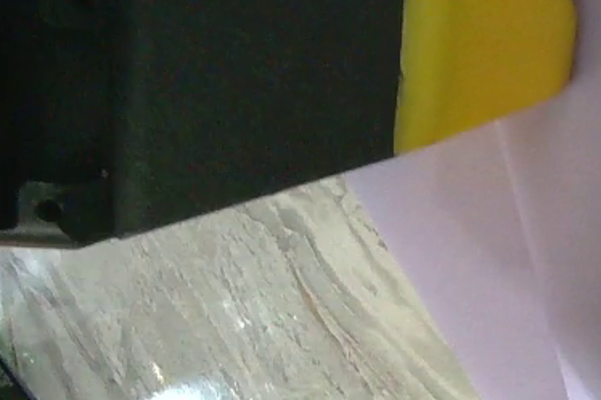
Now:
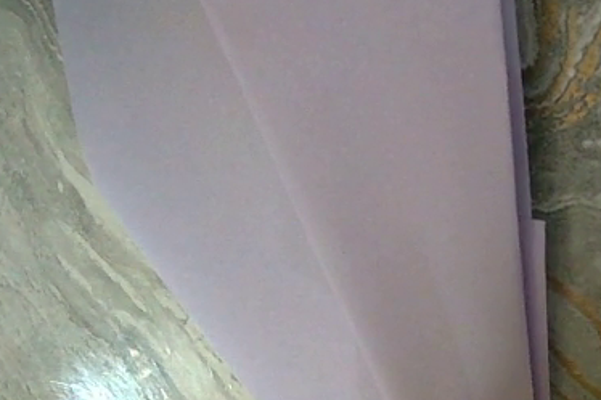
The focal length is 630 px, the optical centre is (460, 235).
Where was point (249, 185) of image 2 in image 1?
hidden
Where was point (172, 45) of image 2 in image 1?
out of view
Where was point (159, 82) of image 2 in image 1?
out of view
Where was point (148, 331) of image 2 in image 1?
[305, 210]
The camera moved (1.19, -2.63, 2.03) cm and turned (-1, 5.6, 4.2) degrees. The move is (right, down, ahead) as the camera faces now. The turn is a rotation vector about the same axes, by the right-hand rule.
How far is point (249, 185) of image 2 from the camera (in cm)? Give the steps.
Same point in image 1: hidden, so can't triangulate
Depth by eye ≈ 10.6 cm
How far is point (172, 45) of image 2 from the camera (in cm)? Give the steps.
Same point in image 1: out of view, so can't triangulate
Depth by eye ≈ 10.9 cm
